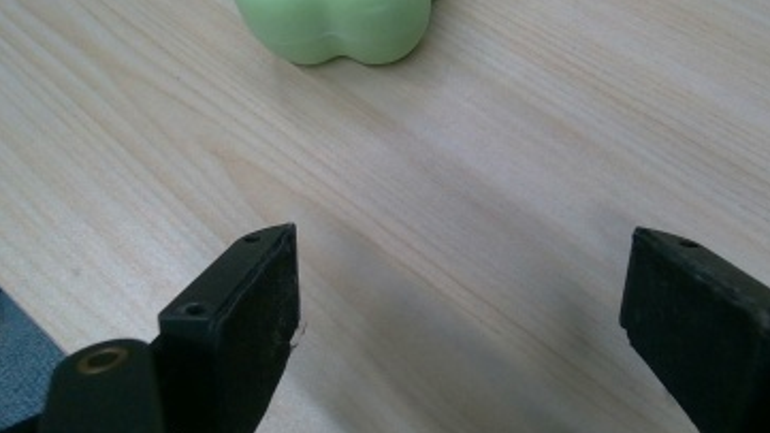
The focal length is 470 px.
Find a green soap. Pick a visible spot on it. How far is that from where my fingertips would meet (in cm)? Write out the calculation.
Where the fingertips would meet: at (451, 244), depth ≈ 11.2 cm
Green soap: at (327, 9), depth ≈ 11.7 cm
Forward = object depth - fingertip depth = 11.7 - 11.2 = 0.5 cm
Right of the fingertips ≈ -3.1 cm
Down from the fingertips ≈ -5.9 cm
Total distance = √(forward² + right² + down²) = √(0.5² + (-3.1)² + (-5.9)²) = 6.7 cm
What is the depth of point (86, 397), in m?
0.054
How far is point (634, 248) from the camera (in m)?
0.087
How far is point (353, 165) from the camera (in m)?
0.135
